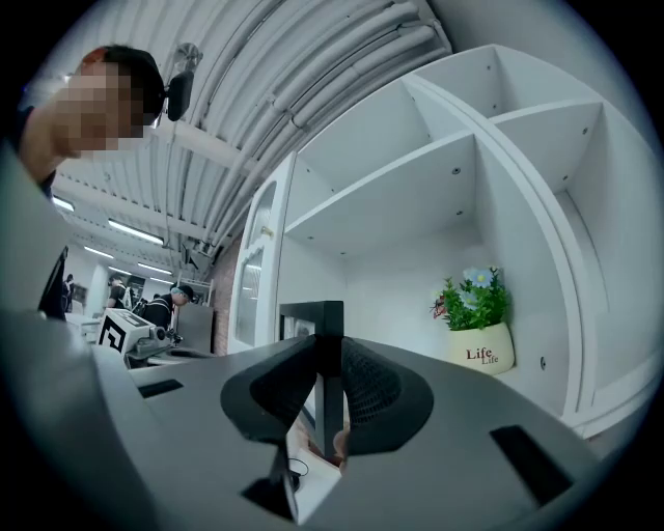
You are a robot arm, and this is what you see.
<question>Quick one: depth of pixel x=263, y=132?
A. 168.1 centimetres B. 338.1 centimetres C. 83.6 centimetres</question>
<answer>C</answer>
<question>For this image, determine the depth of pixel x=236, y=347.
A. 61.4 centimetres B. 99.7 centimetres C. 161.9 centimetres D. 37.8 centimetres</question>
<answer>D</answer>
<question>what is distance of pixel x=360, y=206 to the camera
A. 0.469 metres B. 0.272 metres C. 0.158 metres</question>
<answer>B</answer>
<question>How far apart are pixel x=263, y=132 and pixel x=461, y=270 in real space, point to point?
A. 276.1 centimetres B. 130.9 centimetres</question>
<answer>B</answer>
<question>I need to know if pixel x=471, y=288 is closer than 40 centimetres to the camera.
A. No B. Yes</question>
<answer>B</answer>
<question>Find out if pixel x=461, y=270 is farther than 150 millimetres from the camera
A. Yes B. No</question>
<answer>A</answer>
